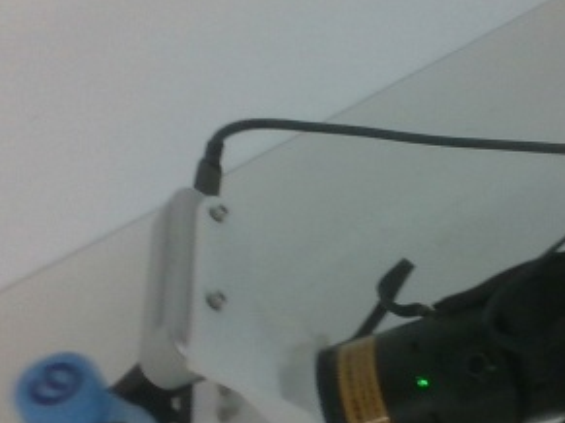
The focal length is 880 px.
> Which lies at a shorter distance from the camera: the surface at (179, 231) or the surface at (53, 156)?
The surface at (179, 231)
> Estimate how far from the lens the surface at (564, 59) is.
765 mm
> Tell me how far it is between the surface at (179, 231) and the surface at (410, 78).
486 mm
